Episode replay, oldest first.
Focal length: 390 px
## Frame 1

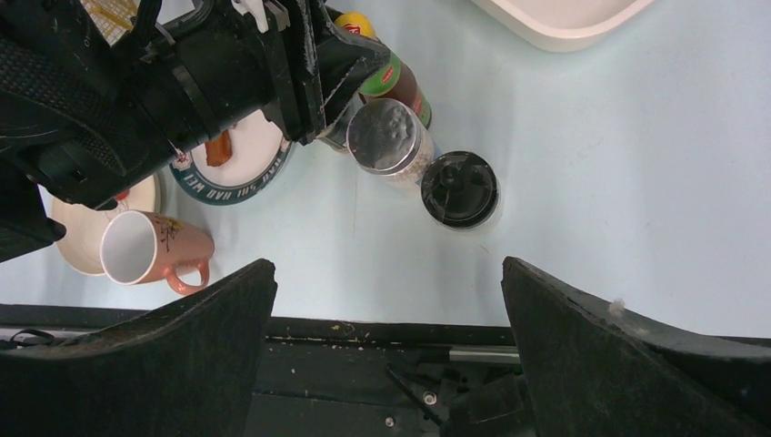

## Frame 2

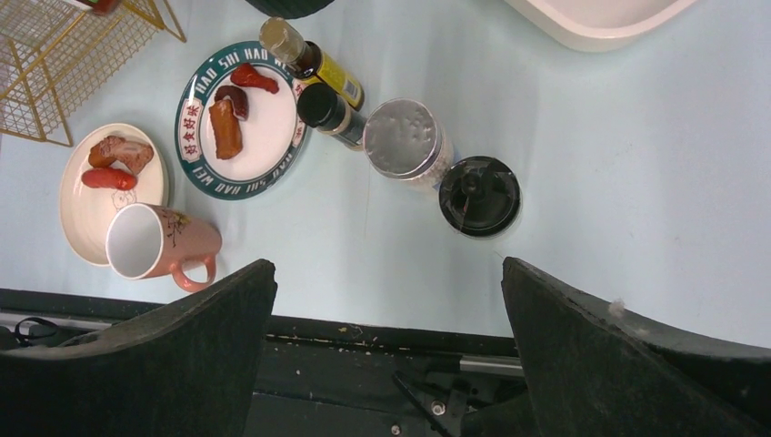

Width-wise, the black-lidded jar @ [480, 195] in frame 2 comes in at six centimetres.
